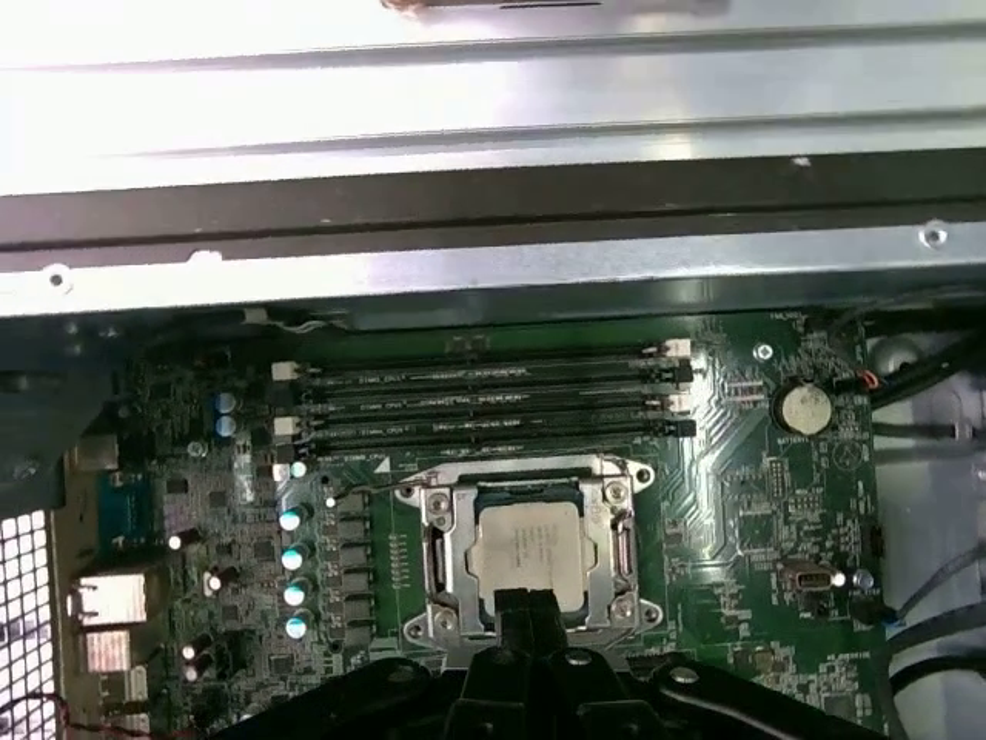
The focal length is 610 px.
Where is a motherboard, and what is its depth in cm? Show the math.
Position in the image: (324, 500)
Endpoints: (100, 522), (877, 520)
Size in the image = √((877 - 100)² + (522 - 520)²) = 777 px
Real size ≈ 30.5 cm
Distance = focal length · real size / size in the image = 610 · 30.5 / 777 = 23.9 cm
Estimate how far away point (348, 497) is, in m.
0.24
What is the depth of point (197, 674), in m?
0.23
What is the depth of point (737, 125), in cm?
27.4
